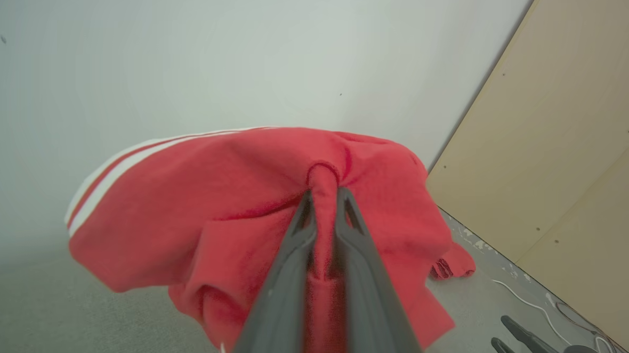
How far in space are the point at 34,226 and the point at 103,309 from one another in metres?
0.220

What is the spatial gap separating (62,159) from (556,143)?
3.597 ft

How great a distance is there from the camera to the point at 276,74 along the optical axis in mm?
563

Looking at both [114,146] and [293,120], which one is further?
[293,120]

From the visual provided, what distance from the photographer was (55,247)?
427mm

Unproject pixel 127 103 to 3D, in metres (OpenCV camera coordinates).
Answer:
(-0.289, -0.113, 0.404)

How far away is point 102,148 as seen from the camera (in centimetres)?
41.0

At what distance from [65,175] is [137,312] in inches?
9.83

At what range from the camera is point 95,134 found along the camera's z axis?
39.4 centimetres

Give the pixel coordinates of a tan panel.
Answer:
(567, 146)

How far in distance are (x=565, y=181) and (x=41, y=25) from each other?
43.51 inches

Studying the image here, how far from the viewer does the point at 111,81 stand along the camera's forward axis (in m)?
0.378

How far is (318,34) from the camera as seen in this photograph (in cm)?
57.2

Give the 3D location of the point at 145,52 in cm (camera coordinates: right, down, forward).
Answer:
(-25.1, -18.4, 39.0)

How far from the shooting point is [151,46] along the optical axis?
0.391 meters

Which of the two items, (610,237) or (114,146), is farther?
(610,237)

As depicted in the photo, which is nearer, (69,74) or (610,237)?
(69,74)

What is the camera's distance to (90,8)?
0.327m
